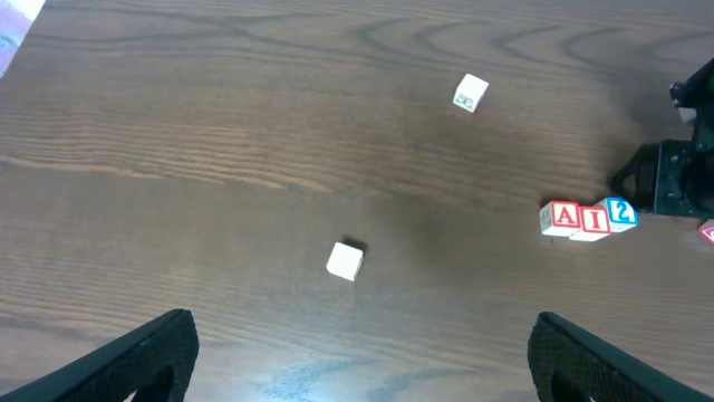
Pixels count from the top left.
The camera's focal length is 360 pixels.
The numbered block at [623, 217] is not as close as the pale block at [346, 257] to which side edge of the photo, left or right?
Left.
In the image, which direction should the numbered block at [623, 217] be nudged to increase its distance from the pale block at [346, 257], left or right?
Right.
